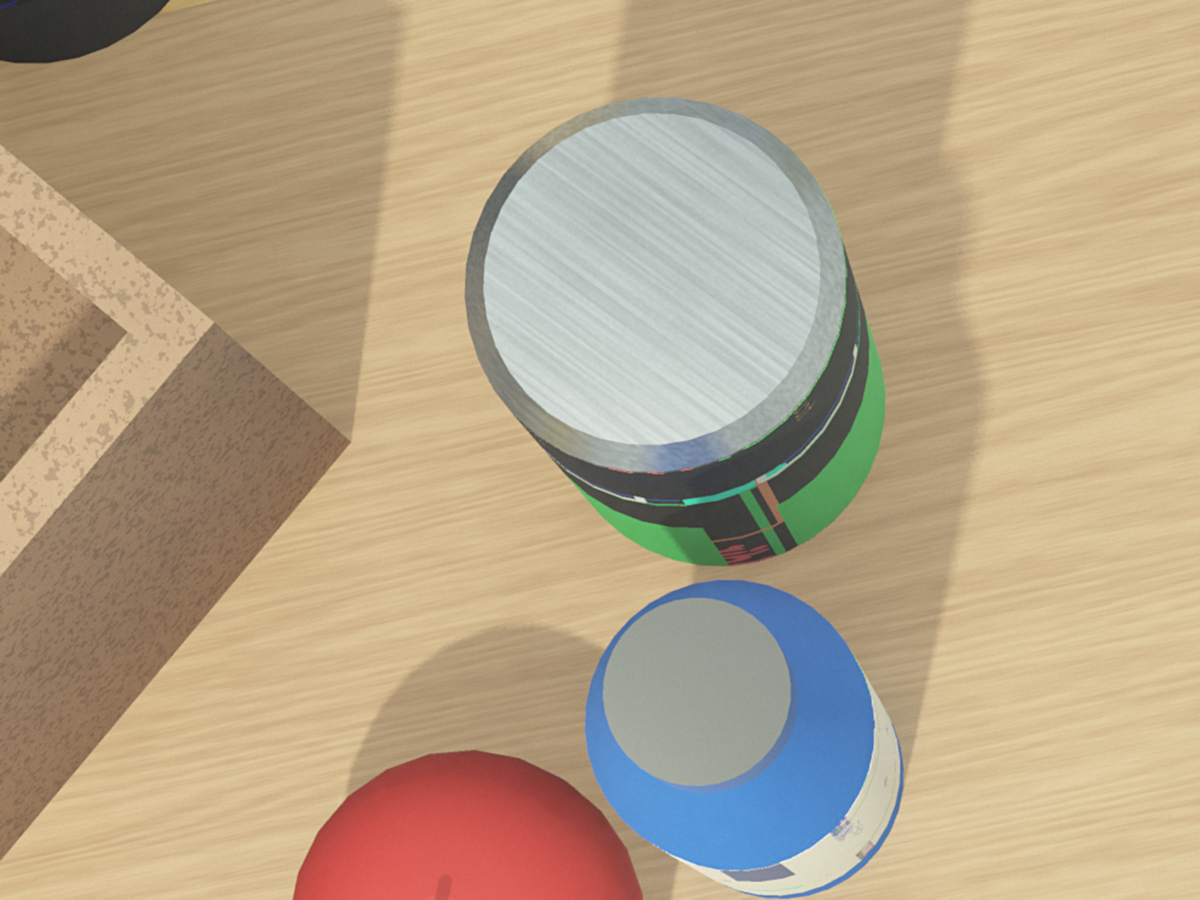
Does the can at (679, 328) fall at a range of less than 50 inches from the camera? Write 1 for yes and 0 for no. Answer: 1
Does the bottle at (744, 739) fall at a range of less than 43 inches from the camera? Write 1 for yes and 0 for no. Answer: 1
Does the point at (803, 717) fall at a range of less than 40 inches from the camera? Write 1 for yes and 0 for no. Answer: 1
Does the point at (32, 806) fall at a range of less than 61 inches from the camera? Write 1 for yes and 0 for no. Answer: 1
